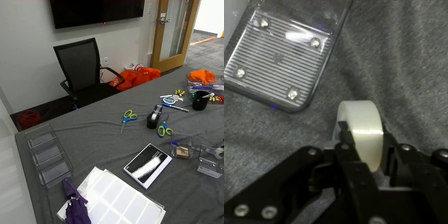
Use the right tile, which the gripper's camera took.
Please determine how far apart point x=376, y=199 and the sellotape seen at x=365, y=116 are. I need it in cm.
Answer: 9.4
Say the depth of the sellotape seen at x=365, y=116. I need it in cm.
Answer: 17.0
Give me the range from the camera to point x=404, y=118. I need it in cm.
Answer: 20.0
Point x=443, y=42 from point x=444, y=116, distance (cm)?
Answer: 6.8
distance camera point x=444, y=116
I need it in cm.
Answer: 20.4
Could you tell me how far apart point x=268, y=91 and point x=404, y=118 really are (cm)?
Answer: 11.8
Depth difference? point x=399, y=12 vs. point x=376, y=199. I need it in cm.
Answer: 13.4
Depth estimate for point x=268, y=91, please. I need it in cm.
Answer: 18.9
